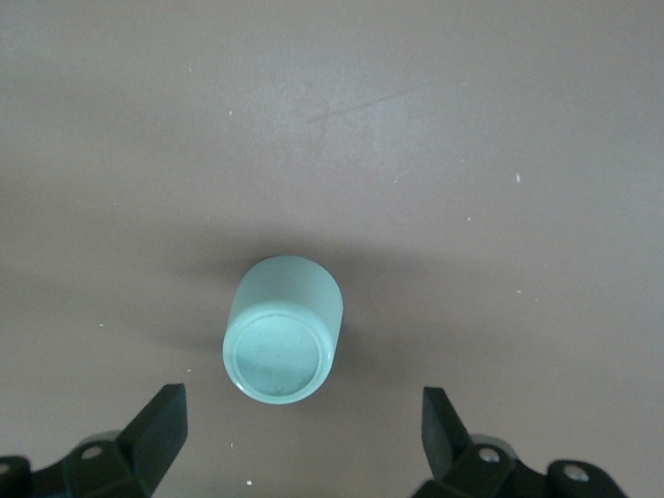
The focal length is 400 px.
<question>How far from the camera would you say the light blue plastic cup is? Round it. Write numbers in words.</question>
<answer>twenty centimetres</answer>
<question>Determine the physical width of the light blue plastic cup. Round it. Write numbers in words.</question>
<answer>six centimetres</answer>
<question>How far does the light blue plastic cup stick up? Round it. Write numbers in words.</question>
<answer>eight centimetres</answer>
